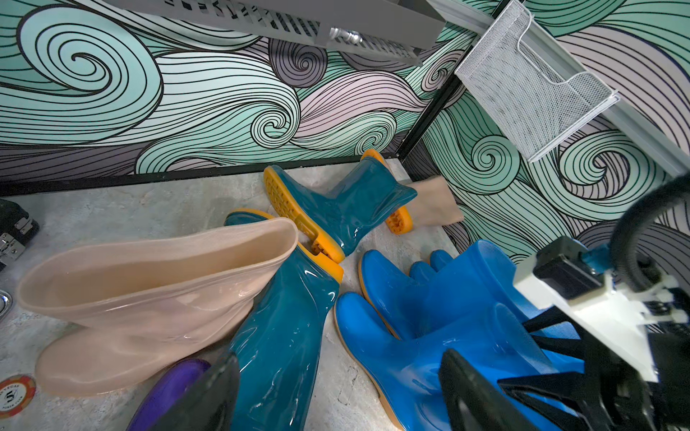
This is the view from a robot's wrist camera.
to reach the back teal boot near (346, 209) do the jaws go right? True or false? true
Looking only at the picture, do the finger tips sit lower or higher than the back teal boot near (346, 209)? lower
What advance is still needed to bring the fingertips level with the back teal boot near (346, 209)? approx. 42.1 centimetres
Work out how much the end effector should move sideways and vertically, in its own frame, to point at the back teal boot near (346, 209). 1.4 centimetres to the right, 13.3 centimetres down
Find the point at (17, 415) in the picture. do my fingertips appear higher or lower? higher
